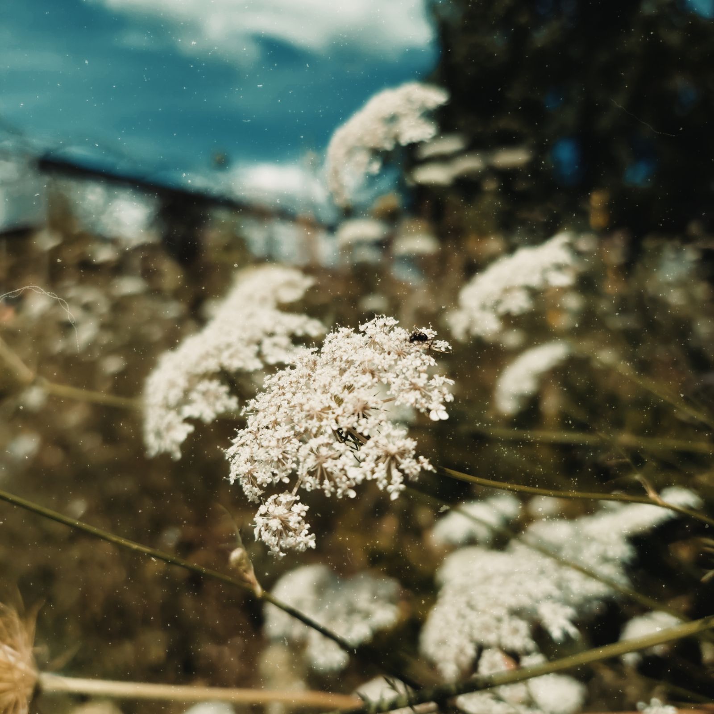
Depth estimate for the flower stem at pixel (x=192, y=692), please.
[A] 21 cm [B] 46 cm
A
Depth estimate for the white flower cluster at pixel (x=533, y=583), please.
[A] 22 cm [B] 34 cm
A
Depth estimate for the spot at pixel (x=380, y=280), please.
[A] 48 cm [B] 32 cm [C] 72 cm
B
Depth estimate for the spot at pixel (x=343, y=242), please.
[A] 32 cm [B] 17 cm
A
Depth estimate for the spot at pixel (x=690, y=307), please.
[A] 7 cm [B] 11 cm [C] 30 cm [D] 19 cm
C
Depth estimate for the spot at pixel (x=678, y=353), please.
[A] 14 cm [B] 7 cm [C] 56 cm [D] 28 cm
D
